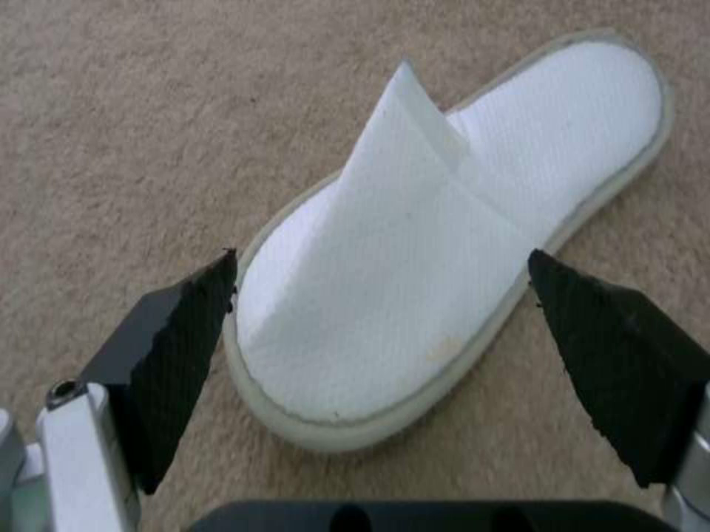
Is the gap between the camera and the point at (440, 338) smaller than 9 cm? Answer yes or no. No.
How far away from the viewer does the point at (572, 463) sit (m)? Around 0.150 m.
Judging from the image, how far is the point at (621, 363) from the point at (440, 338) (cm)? Around 8.4 cm.
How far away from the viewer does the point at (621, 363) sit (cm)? Around 8.4 cm.
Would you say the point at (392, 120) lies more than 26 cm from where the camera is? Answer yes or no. No.
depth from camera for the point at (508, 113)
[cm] Around 20.6 cm.
